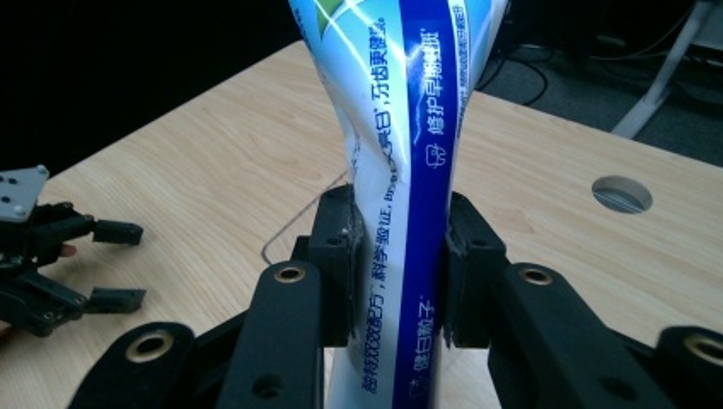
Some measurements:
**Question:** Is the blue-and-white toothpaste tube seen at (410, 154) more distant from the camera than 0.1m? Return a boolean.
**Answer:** False

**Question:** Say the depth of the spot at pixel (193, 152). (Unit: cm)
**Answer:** Roughly 46.8cm from the viewpoint.

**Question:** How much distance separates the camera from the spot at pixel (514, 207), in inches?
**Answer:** Roughly 13.8in from the viewpoint.

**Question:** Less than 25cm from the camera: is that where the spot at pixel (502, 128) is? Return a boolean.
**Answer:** False

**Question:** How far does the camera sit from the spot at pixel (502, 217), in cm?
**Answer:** Around 34.4cm.

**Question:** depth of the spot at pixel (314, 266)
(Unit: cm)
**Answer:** Looks like 7.5cm.

